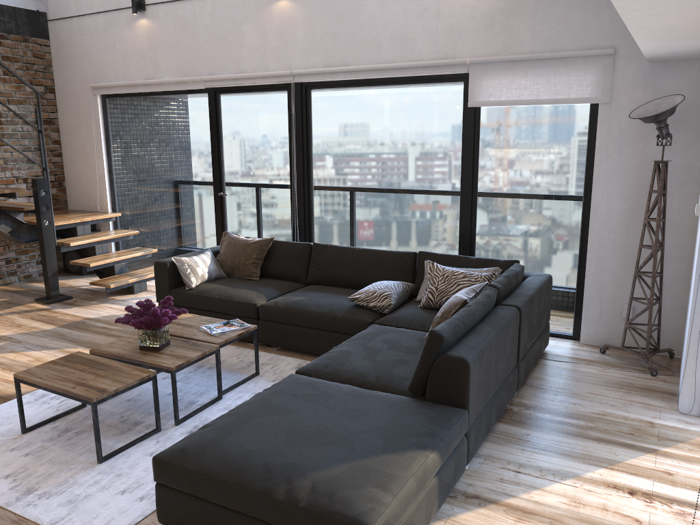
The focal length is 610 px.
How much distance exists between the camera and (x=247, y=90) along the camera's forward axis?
19.0 ft

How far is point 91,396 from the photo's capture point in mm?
2959

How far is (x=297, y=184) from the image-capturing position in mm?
5683

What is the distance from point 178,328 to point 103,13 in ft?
13.7

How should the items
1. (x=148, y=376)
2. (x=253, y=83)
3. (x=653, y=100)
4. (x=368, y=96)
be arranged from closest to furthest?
(x=148, y=376), (x=653, y=100), (x=368, y=96), (x=253, y=83)

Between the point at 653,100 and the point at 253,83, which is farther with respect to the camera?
the point at 253,83

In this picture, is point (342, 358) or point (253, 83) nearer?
point (342, 358)

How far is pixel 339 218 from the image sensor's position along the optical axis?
5598mm

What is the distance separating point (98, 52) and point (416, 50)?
12.1 feet

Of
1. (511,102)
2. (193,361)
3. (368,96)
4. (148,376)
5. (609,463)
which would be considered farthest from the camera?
(368,96)

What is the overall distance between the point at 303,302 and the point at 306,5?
2.64 m

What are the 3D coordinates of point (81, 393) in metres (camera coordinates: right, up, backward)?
(-1.32, -0.60, -2.99)

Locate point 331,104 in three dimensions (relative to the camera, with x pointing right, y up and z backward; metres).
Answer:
(-0.17, 1.50, -5.41)

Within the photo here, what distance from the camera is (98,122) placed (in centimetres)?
674

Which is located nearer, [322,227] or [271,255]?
[271,255]

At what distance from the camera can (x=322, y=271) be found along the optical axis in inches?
199

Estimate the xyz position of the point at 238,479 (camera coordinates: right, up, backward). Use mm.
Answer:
(-411, -769, -2244)

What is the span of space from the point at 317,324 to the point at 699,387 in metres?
2.41

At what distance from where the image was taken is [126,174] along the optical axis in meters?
6.79

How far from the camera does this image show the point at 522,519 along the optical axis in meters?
2.56

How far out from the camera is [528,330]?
3846 mm

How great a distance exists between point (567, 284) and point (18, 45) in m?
6.14

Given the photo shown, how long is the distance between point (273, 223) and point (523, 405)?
321 cm
